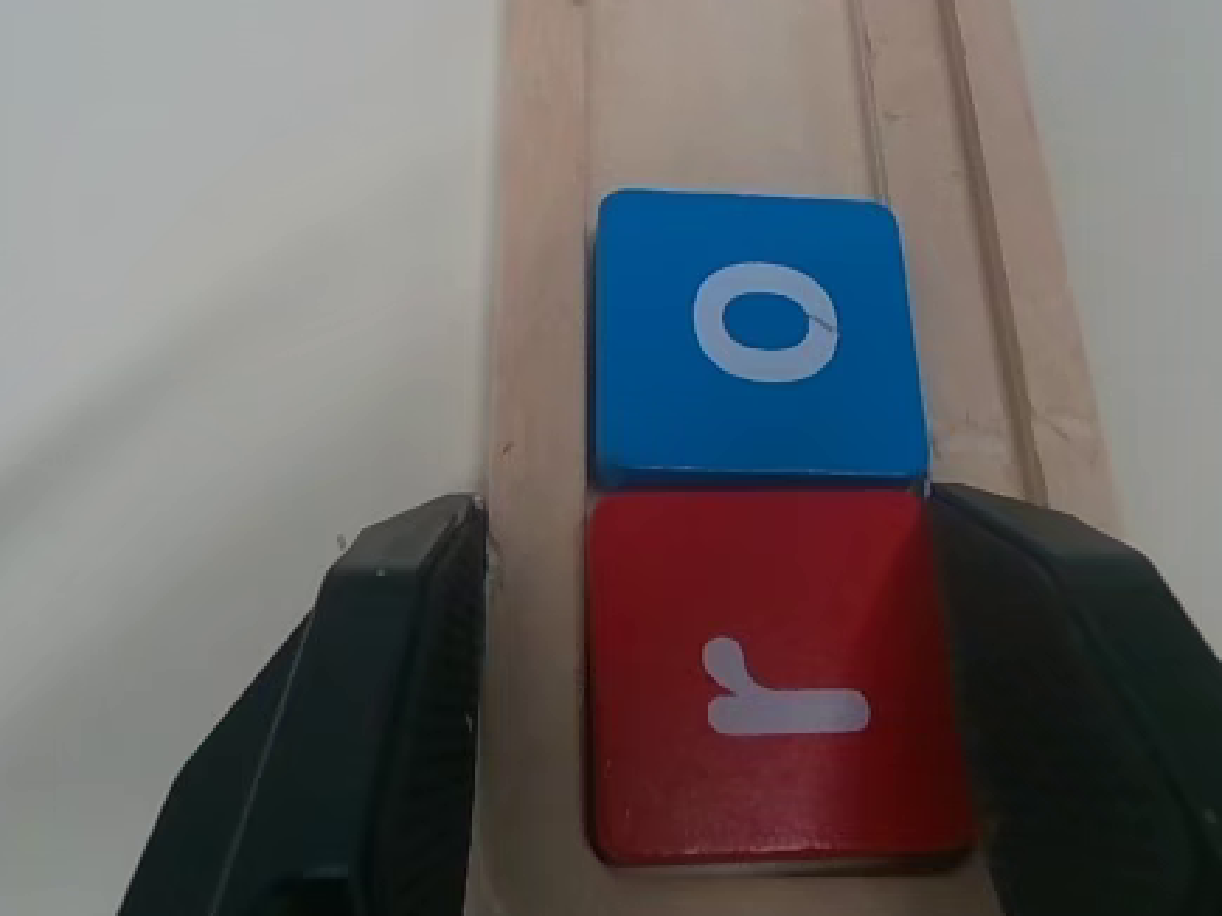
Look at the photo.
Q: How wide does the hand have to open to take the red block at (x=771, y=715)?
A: Just about 3.1 cm.
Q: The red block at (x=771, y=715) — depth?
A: It's about 9.1 cm away.
